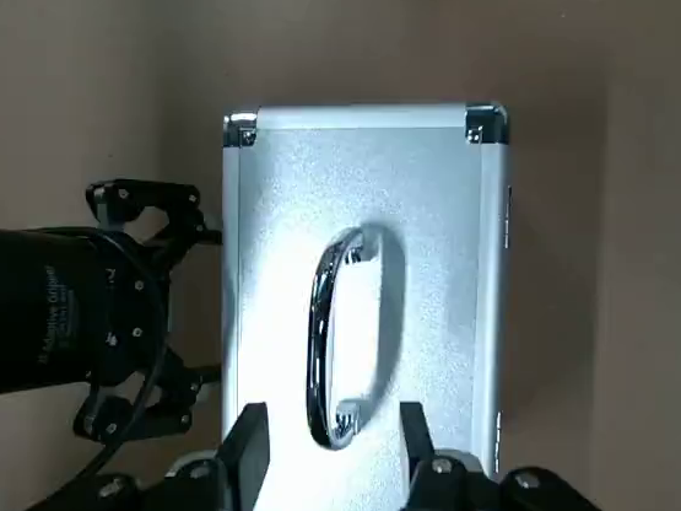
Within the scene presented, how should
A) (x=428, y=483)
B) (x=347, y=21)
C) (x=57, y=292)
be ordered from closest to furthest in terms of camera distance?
(x=428, y=483), (x=57, y=292), (x=347, y=21)

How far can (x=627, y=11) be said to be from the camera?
0.356 metres

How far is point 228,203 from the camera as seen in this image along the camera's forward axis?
10.76 inches

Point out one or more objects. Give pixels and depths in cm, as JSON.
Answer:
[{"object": "handle", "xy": [319, 334], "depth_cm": 21.4}]

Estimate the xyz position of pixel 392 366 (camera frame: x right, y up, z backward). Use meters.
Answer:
(0.028, -0.060, -0.258)

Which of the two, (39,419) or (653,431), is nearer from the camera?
(653,431)

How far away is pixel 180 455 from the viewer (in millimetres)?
466

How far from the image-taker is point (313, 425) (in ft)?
0.727

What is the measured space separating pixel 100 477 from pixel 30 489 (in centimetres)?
52.5

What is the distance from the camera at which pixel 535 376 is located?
1.262 ft

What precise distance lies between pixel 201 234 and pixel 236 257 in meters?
0.062

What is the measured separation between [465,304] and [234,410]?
0.146 meters

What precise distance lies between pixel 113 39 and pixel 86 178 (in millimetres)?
136

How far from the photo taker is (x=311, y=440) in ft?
0.880

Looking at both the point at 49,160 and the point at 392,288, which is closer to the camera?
the point at 392,288

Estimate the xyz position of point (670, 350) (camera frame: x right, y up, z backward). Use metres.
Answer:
(0.260, -0.075, -0.360)

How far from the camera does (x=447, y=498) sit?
9.3cm

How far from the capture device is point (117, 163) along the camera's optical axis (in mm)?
467
